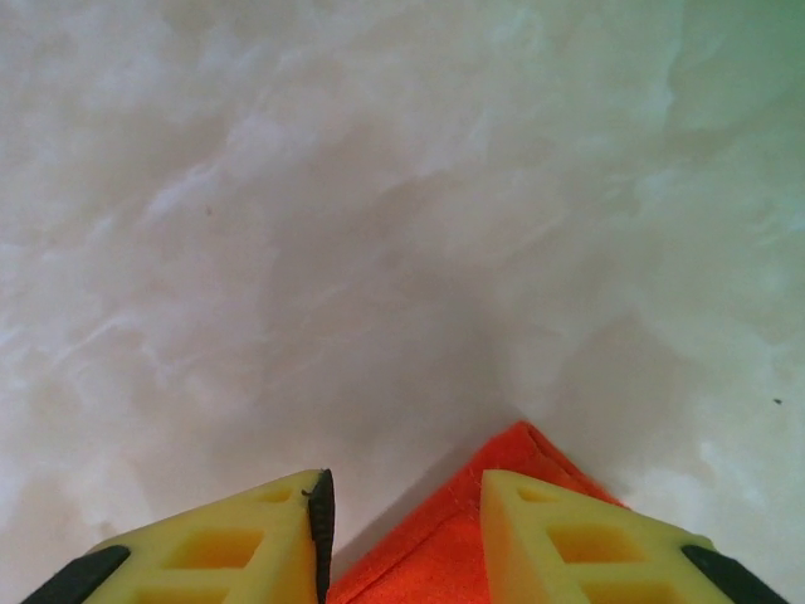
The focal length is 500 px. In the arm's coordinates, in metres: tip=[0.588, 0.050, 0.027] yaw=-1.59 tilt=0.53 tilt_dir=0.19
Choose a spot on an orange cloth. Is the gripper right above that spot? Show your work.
Orange cloth: pixel (429, 560)
Spot straight below the gripper: (412, 478)
Offset right in the picture ≈ 0.003 m
Offset up in the picture ≈ -0.017 m
Picture right, in the arm's axes = (cos(yaw), sin(yaw)) = (cos(-1.59), sin(-1.59)) = (-0.019, -1.000)
Picture up, in the arm's axes = (-sin(yaw), cos(yaw)) = (1.000, -0.019)
Move = offset right × picture right + offset up × picture up = 0.003 × (-0.019, -1.000) + (-0.017) × (1.000, -0.019) = (-0.017, -0.003) m
New position = tip + move = (0.588, 0.050) + (-0.017, -0.003) = (0.571, 0.047) m
Distance to move = √((-0.017)² + (-0.003)²) = 0.017 m
Lined up (within 0.02 m)? 0.017 < 0.02, so yes
